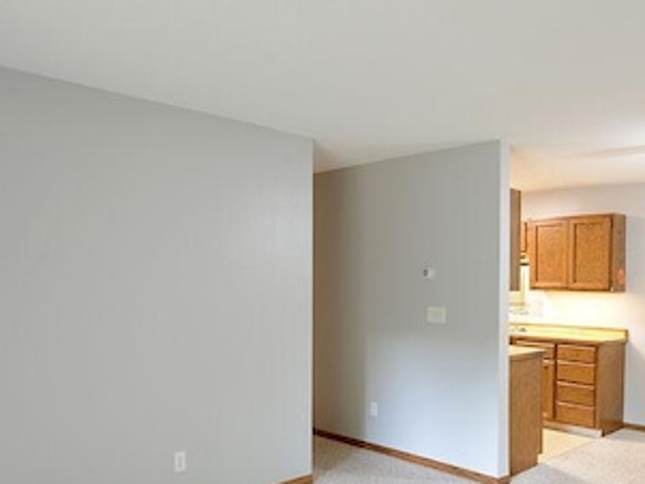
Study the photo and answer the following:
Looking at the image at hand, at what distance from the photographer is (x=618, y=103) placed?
3231 millimetres

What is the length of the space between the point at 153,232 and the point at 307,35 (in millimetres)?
1531

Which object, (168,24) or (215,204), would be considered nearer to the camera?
(168,24)

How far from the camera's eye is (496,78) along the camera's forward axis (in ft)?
9.50

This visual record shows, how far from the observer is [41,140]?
3.08m

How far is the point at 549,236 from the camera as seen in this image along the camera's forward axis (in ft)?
19.9

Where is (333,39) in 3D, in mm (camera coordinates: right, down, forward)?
(49, -807, 2490)

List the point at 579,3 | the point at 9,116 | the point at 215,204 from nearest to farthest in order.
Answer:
the point at 579,3, the point at 9,116, the point at 215,204

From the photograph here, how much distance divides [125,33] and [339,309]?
126 inches

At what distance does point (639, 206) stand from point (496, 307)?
2.52m

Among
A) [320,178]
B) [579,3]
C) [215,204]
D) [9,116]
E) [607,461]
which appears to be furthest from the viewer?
[320,178]

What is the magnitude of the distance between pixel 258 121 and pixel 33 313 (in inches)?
67.7

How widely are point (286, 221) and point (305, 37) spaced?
175 centimetres

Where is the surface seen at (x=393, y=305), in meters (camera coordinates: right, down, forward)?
(0.58, 0.52, 4.77)

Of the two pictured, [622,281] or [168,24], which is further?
[622,281]

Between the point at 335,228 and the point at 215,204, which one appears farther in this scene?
the point at 335,228

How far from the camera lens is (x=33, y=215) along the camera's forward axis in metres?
3.03

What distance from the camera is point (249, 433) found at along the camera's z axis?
380 centimetres

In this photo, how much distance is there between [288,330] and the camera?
4.05m

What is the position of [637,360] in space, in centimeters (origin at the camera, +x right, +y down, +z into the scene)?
(304, 115, 559)

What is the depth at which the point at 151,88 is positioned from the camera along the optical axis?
10.6 feet

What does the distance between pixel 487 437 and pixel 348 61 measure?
2.77m

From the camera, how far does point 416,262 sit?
463 cm
